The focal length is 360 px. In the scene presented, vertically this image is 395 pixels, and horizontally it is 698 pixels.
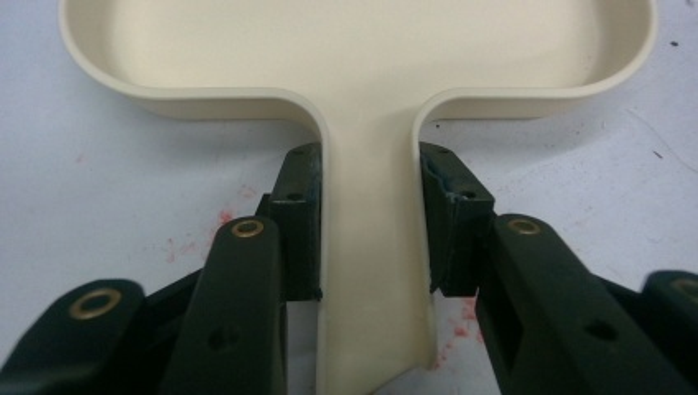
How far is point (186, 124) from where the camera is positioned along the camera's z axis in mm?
116

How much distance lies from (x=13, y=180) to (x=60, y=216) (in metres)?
0.020

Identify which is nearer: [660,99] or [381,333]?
[381,333]

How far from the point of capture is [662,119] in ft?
0.390

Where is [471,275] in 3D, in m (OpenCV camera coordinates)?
(0.027, 0.017, 0.078)

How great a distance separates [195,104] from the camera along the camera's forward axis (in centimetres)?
9.3

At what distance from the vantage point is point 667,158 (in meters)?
0.115

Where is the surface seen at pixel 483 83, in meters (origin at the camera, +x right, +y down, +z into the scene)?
(0.041, -0.035, 0.109)

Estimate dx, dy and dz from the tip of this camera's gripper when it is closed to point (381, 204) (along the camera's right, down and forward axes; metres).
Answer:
(0.004, 0.007, -0.007)

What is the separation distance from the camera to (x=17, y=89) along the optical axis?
0.388 ft

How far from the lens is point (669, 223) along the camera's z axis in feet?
0.361

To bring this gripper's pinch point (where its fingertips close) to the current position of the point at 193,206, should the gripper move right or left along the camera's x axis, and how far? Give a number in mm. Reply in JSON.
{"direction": "left", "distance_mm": 53}

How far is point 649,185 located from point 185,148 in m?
0.149

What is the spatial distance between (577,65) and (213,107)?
4.29 inches

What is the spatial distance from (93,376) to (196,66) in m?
0.091

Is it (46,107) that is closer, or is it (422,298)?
(422,298)

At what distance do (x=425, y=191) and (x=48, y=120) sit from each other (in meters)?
0.123

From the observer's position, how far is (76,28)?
97mm

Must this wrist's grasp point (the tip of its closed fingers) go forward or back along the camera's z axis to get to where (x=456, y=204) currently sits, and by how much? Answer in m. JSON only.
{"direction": "back", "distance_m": 0.035}

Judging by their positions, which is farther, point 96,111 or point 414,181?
point 96,111

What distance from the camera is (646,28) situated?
9.8 cm

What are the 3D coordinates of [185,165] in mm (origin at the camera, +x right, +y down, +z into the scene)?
(-52, -10, 113)

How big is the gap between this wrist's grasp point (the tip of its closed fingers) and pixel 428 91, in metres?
0.034

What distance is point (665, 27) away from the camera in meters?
0.128
